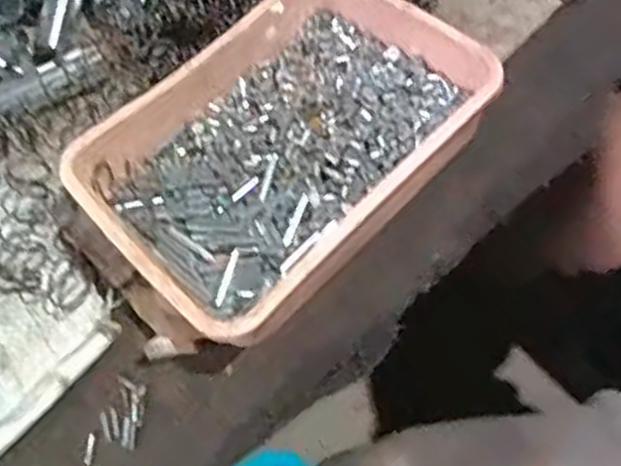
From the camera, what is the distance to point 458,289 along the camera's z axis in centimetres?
93.4

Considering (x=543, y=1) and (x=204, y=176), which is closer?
(x=204, y=176)

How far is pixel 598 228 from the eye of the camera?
0.516 metres

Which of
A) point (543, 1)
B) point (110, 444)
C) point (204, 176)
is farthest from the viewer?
point (543, 1)

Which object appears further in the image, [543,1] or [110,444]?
[543,1]

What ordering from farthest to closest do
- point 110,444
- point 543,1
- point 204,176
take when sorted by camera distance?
1. point 543,1
2. point 204,176
3. point 110,444

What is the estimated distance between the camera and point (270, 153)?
1.346ft

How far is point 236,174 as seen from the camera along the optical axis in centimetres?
40.4

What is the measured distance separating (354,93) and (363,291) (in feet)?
0.374

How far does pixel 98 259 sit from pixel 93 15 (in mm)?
172

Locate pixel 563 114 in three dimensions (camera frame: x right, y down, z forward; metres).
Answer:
(0.140, -0.067, 0.421)

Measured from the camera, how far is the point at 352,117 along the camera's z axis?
41.2 cm

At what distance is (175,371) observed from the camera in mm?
362

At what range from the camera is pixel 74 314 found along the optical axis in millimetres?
382

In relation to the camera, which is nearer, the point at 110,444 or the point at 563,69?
the point at 110,444

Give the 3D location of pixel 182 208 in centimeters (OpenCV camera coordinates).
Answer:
(-6.7, -1.4, 39.4)

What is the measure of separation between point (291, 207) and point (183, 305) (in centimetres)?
8.6

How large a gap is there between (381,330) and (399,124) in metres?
0.108

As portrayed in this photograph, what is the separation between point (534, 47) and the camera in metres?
0.437

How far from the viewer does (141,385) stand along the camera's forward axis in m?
0.361

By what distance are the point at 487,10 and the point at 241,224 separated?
0.203m

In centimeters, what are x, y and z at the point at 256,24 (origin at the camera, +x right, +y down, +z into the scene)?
(-3.1, -12.0, 42.2)
